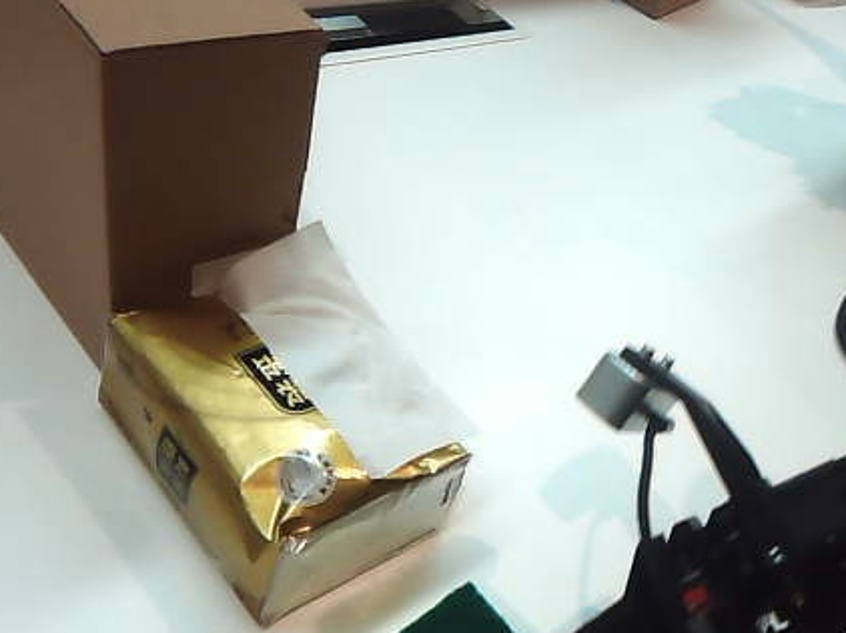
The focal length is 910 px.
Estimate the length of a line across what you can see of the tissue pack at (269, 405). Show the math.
Physical size ≈ 13.9 cm
Edges: (195, 300), (379, 561)
Apparent size = √((379 - 195)² + (561 - 300)²) = 319 px
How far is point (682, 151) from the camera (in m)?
0.79
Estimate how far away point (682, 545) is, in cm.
31.6
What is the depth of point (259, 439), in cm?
35.7
